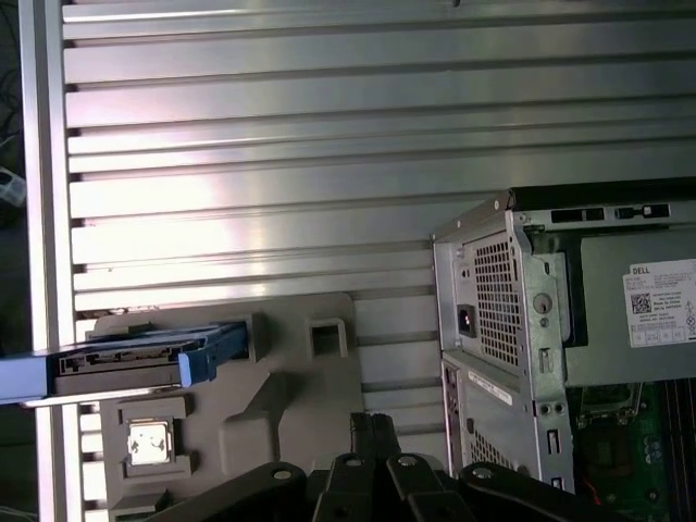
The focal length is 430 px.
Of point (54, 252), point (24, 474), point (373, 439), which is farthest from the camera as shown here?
point (24, 474)

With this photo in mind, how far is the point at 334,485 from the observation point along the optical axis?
98mm

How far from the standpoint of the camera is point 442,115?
15.11 inches

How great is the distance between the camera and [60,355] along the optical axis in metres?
0.216

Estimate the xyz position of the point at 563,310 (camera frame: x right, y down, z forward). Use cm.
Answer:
(10.3, 2.1, 20.5)

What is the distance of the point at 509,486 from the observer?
10.1cm

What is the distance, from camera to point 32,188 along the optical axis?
0.367m

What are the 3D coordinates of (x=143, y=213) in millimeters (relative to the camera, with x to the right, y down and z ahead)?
(-178, -46, 371)

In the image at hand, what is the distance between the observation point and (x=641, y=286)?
219mm

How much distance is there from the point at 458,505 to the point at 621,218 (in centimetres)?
18.1

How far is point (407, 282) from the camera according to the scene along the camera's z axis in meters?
0.375

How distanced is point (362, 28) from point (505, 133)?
6.27 inches

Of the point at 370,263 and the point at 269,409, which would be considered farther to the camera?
the point at 370,263

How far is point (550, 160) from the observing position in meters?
0.385

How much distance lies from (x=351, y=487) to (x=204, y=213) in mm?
318

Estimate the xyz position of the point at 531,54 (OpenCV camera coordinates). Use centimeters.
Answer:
(16.7, -19.4, 38.9)

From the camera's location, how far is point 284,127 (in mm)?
379

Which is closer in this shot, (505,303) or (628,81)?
(505,303)

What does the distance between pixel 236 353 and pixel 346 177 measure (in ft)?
0.574

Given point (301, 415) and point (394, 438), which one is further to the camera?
point (301, 415)

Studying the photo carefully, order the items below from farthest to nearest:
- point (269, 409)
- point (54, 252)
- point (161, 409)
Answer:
point (54, 252) > point (161, 409) > point (269, 409)

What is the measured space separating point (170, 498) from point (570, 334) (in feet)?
1.090

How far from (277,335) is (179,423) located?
108mm
